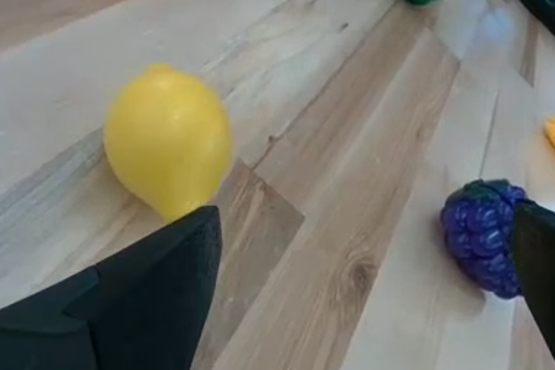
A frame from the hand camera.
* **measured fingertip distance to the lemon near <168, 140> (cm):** 7.4
